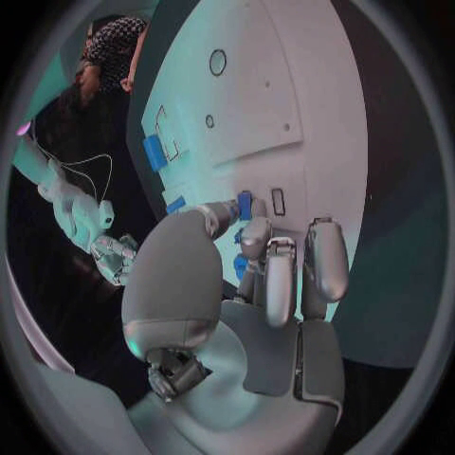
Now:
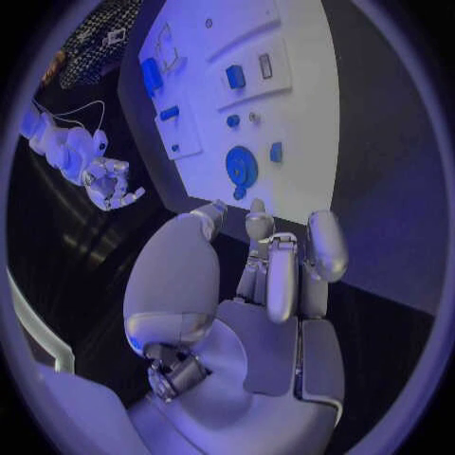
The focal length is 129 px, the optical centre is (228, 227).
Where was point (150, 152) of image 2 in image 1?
[159, 209]
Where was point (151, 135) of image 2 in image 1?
[159, 197]
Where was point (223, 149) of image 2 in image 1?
[231, 249]
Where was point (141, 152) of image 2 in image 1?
[151, 204]
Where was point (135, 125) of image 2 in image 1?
[143, 180]
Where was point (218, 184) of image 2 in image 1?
[226, 270]
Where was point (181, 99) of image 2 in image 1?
[186, 189]
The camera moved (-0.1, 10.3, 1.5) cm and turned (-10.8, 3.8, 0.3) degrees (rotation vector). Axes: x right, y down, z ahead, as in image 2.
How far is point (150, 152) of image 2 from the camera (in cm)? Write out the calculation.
Same point in image 1: (159, 209)
Lens distortion: too large to triangulate
Depth ≈ 44.3 cm
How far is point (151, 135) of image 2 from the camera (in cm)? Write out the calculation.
Same point in image 1: (159, 197)
Lens distortion: too large to triangulate
Depth ≈ 36.2 cm
